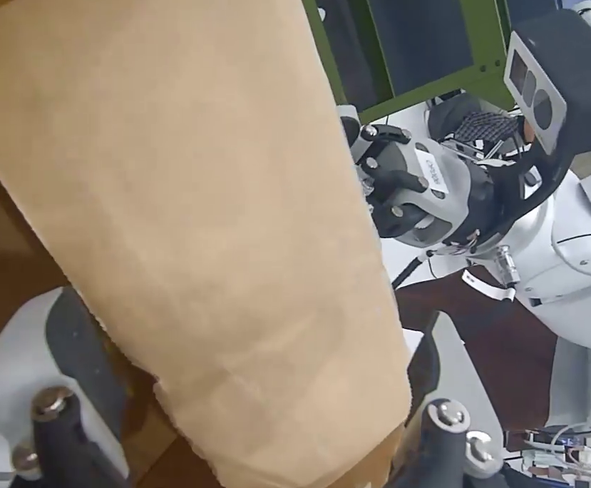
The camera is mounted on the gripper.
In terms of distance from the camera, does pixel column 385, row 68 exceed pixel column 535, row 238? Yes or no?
yes

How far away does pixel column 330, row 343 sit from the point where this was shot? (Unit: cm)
14.2cm

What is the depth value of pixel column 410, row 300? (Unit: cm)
94.6cm

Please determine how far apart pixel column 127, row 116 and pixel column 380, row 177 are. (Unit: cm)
15.1cm

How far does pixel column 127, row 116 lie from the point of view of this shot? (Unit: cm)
10.6cm

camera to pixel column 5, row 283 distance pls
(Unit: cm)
16.0cm

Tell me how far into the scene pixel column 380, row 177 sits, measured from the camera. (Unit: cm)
21.7cm

